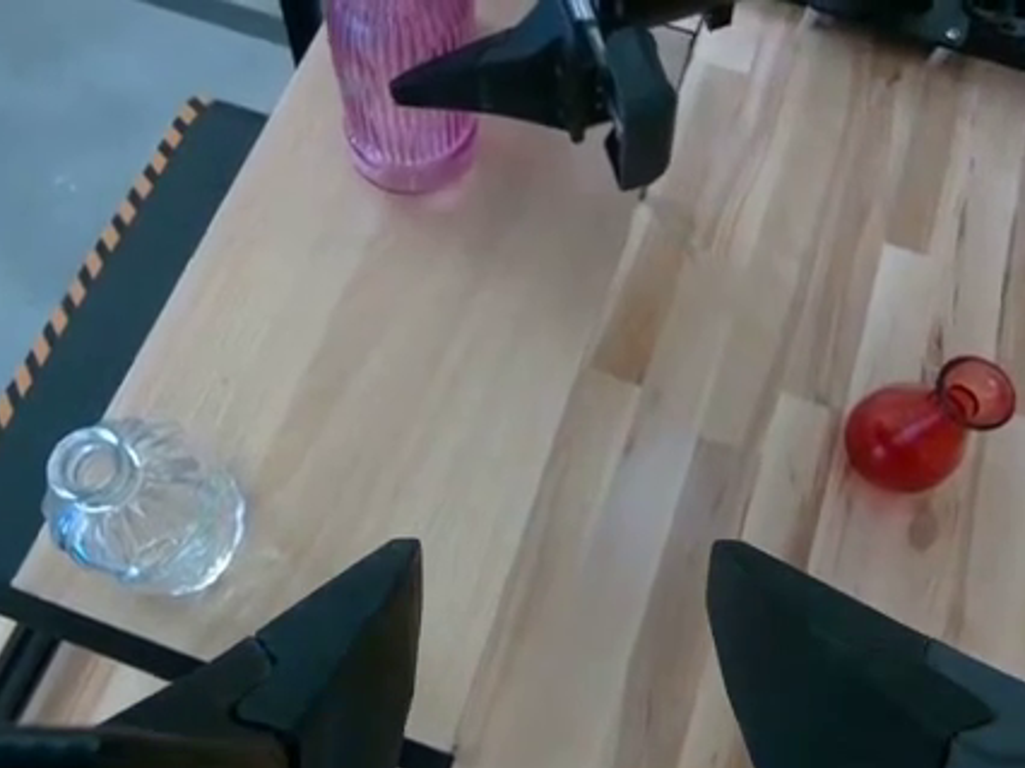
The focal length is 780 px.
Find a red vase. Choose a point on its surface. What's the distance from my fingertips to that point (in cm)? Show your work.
Where the fingertips would meet: pixel (577, 576), depth: about 11.0 cm
Red vase: pixel (910, 424), depth: about 45.3 cm
Forward = object depth - fingertip depth = 45.3 - 11.0 = 34.3 cm
Right of the fingertips: about 22.7 cm
Down from the fingertips: about -2.8 cm
Distance = sqrt(forward^2 + right^2 + down^2) = sqrt(34.3^2 + 22.7^2 + (-2.8)^2) = 41.2 cm
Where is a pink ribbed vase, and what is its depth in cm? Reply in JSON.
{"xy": [412, 143], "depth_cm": 36.5}
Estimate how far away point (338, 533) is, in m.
0.34
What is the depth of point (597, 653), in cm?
46.5
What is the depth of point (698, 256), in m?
0.56
